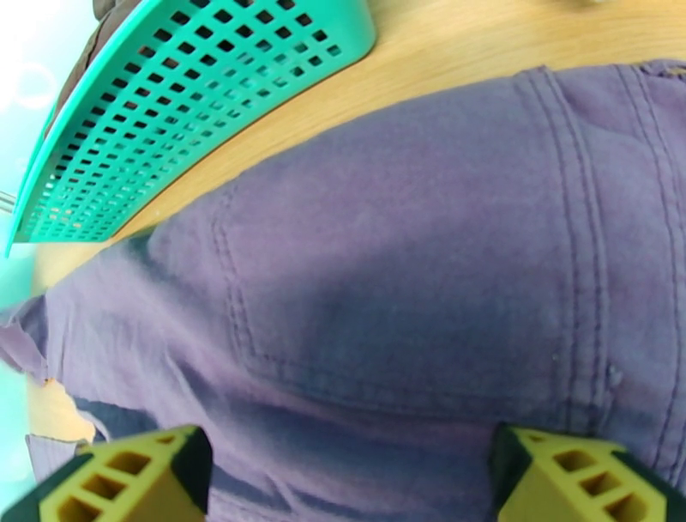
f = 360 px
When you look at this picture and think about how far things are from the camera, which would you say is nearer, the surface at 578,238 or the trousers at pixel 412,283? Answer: the surface at 578,238
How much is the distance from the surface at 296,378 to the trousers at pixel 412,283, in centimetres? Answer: 6.0 cm
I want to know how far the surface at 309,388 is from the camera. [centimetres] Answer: 13.6 cm
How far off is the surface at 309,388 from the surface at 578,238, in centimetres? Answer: 11.2 cm
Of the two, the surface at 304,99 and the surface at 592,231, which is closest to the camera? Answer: the surface at 592,231
